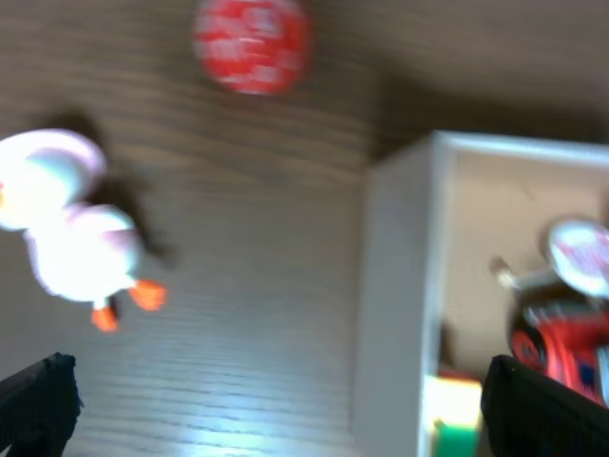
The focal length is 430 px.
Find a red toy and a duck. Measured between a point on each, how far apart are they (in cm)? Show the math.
Red toy: at (252, 26), depth ≈ 22.5 cm
Duck: at (33, 174), depth ≈ 22.2 cm
Difference across the image ≈ 13.9 cm
Depth difference = 22.5 − 22.2 = 0.3 cm
Total distance = √(difference across the image² + depth difference²) = √(13.9² + 0.3²) = 13.9 cm
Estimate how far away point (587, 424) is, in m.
0.065
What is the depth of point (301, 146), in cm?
29.1
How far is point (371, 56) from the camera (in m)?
0.298
